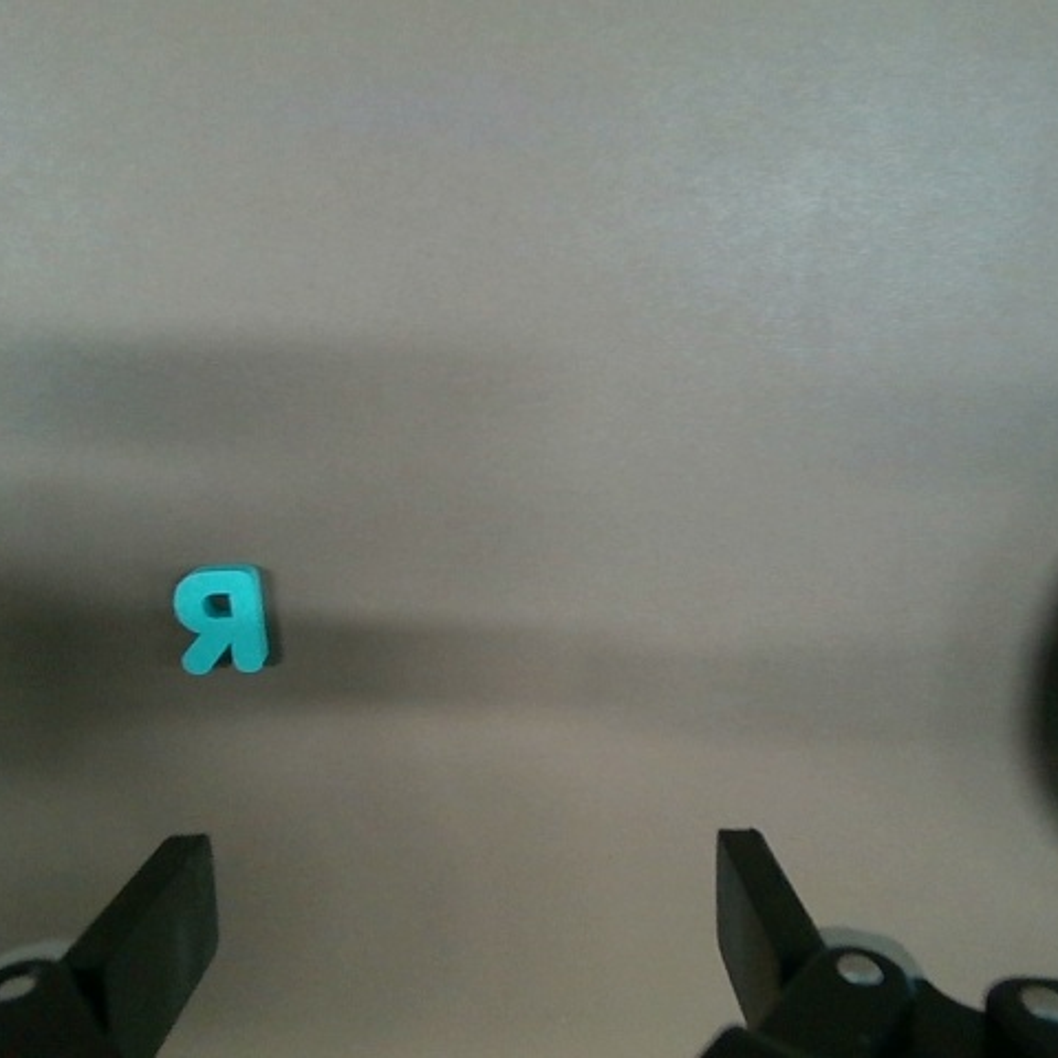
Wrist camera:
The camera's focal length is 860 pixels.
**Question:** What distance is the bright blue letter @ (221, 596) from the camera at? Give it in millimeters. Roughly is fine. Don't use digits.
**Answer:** two hundred sixty-five millimetres

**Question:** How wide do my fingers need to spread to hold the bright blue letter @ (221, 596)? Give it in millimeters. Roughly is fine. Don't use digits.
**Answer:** twenty-six millimetres

